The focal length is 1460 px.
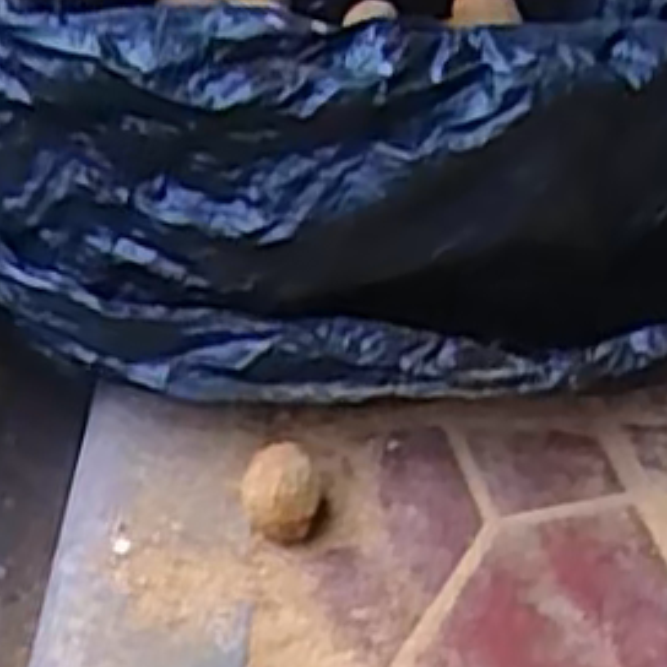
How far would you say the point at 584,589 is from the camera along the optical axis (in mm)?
906

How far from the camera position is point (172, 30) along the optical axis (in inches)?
34.30

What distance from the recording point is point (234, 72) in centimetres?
85.5

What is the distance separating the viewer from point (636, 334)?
3.072ft

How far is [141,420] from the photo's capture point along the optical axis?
1.00 metres

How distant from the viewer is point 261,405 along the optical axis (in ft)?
3.20

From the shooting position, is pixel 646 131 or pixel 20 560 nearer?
pixel 646 131

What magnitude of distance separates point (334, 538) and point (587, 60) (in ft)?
1.10

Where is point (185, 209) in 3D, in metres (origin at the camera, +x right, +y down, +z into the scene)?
(-0.093, -0.078, 0.916)

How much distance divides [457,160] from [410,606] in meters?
0.28

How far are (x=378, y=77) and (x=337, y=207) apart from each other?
8.9cm

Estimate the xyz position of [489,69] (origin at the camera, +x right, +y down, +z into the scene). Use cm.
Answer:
(9.5, -16.1, 88.9)

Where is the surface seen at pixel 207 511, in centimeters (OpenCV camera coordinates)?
(-8.0, 11.3, 92.7)

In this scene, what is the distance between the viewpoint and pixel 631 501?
3.155 feet

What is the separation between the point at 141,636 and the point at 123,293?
0.22 m

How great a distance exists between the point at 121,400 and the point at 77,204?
15.0 cm

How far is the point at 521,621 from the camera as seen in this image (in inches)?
34.93

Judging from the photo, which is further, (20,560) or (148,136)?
(20,560)

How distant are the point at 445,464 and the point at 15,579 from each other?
1.009 ft

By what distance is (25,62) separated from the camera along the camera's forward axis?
0.87 metres

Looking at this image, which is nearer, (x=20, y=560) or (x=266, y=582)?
(x=266, y=582)
